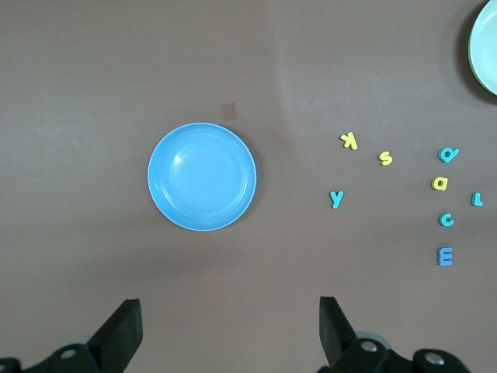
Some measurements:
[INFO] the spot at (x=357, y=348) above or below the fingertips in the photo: Below.
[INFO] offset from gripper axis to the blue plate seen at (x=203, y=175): 8.0 centimeters left, 5.4 centimeters up.
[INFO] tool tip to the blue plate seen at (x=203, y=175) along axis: 40.8 centimeters.
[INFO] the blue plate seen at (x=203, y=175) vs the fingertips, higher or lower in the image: Higher.
